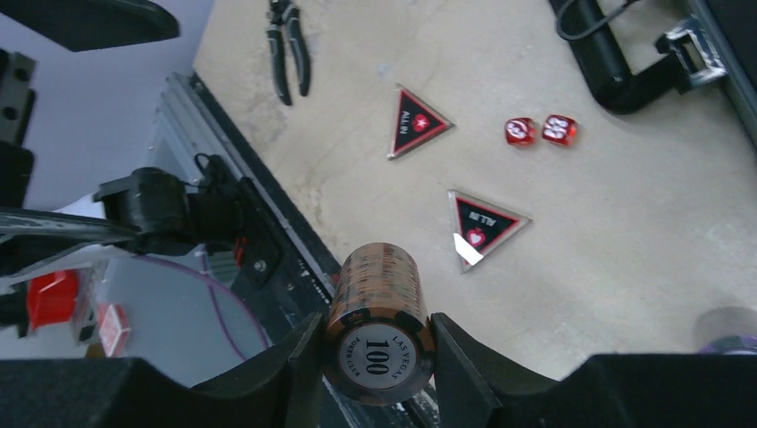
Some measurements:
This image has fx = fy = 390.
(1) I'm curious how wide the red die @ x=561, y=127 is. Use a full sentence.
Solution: The span of the red die @ x=561, y=127 from edge to edge is 0.021 m.
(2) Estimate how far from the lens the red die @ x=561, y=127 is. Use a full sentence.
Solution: The estimated depth of the red die @ x=561, y=127 from the camera is 0.259 m.
